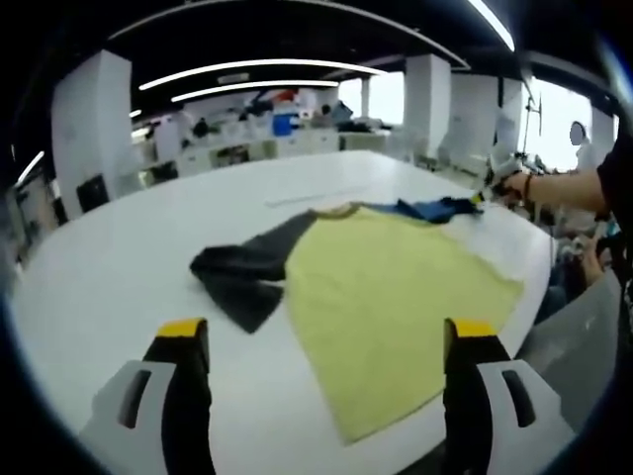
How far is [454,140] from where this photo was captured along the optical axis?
373.8cm

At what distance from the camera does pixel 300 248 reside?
358mm

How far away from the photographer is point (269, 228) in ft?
1.393

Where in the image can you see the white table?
(129, 257)

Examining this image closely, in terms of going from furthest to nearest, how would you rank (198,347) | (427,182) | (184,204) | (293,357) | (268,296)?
(427,182), (184,204), (268,296), (293,357), (198,347)

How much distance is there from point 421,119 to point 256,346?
463.8cm

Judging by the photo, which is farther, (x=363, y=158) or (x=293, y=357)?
(x=363, y=158)

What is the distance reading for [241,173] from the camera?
2.679 ft

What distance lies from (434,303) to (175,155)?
248.1cm

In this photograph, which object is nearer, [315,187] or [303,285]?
[303,285]

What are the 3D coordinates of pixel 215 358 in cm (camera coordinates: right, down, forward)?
(-12.3, 14.1, 18.1)

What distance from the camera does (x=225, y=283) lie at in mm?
260

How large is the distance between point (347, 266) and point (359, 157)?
33.42 inches

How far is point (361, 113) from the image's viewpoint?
523.5cm

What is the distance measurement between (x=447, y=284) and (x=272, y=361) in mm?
266

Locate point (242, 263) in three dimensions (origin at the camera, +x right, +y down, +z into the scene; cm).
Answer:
(-12.2, 4.7, 29.5)

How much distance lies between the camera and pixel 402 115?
434.0 centimetres

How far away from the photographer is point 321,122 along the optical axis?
4067 mm
